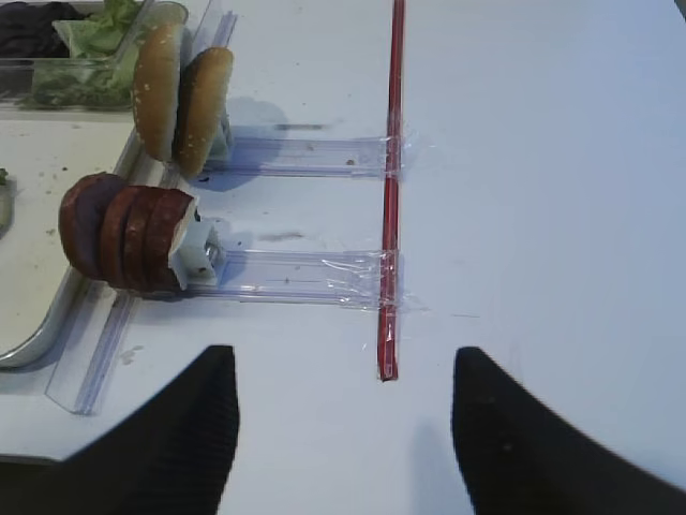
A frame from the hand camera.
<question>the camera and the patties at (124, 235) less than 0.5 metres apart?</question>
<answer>Yes</answer>
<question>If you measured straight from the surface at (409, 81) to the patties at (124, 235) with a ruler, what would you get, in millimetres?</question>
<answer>Just about 276 millimetres.</answer>
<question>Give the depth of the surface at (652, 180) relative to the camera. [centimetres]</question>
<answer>That's 37.6 centimetres.</answer>
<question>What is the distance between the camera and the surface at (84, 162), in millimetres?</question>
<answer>I'd say 408 millimetres.</answer>
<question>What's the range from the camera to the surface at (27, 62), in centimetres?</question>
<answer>I'd estimate 41.9 centimetres.</answer>
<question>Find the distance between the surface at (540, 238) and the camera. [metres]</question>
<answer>I'd say 0.350 metres.</answer>
